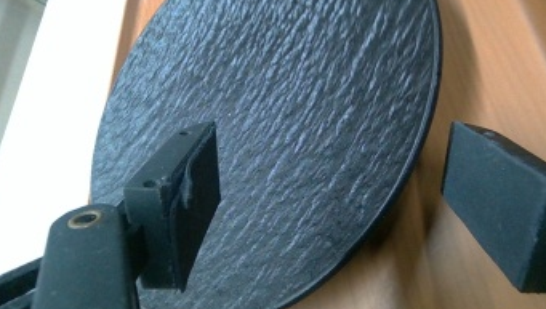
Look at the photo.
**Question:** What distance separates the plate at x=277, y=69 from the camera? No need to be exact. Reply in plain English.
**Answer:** The camera is separated from the plate at x=277, y=69 by 0.17 m.

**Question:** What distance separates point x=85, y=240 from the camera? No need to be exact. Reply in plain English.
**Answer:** The camera is separated from point x=85, y=240 by 0.06 m.

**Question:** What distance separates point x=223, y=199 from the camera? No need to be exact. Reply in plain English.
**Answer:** The camera is separated from point x=223, y=199 by 0.16 m.

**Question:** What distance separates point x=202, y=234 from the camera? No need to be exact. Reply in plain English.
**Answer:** The camera is separated from point x=202, y=234 by 0.09 m.

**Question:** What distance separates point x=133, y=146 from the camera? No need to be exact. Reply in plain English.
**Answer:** The camera is separated from point x=133, y=146 by 0.22 m.

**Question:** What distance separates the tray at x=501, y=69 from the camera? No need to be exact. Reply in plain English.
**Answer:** The camera is separated from the tray at x=501, y=69 by 0.12 m.

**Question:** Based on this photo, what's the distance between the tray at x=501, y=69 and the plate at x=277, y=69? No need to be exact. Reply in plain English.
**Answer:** The straight-line distance between the tray at x=501, y=69 and the plate at x=277, y=69 is 0.10 m.

